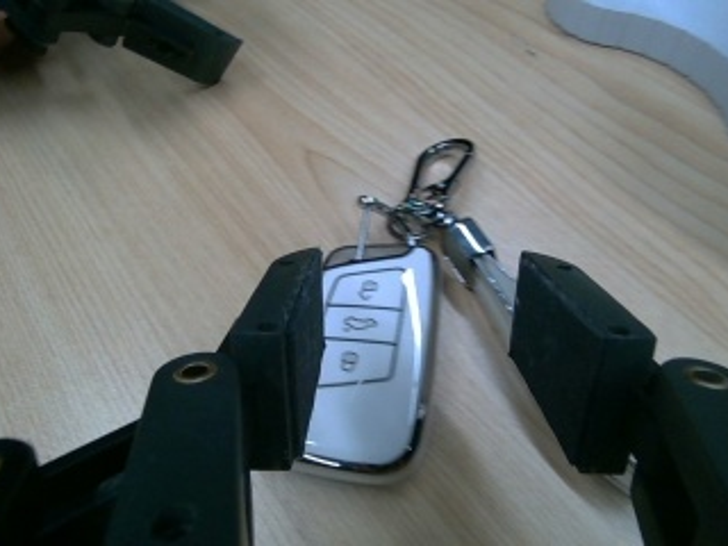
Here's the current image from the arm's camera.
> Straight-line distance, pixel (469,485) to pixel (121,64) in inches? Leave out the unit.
8.9
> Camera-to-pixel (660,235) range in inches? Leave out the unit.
6.2
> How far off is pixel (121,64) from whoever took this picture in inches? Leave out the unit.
8.9
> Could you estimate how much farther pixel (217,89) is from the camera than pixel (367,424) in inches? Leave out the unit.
3.7
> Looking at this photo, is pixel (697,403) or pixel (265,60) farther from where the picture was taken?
pixel (265,60)
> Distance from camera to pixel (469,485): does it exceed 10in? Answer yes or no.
no
